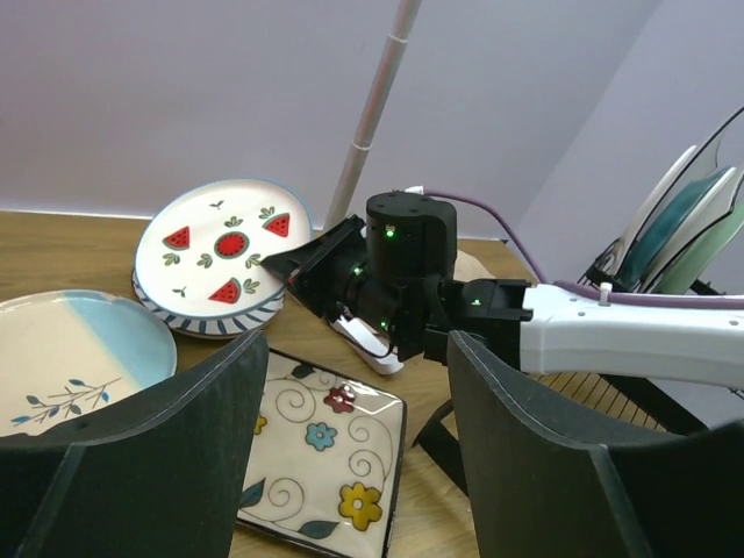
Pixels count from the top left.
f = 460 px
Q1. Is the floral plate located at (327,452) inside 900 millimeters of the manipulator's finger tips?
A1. Yes.

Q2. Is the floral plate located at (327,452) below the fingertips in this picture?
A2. Yes.

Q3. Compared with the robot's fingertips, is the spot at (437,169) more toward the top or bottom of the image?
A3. Top.

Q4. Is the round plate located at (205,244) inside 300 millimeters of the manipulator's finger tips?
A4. No.

